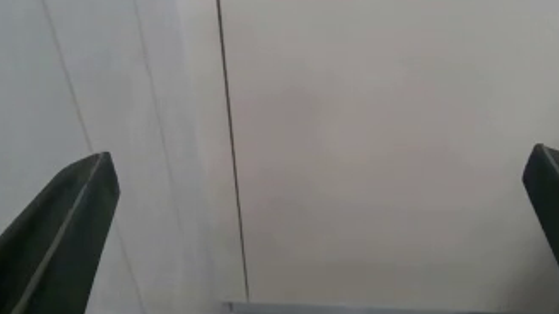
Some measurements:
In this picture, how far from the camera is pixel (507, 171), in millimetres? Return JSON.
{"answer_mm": 557}
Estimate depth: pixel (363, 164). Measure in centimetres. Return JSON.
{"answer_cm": 55.9}
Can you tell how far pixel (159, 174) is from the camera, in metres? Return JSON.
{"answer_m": 0.411}
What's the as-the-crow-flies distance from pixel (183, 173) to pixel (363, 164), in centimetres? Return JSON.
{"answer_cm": 18.5}
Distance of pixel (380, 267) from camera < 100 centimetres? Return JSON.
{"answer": true}
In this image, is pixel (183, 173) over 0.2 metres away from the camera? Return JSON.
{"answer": true}
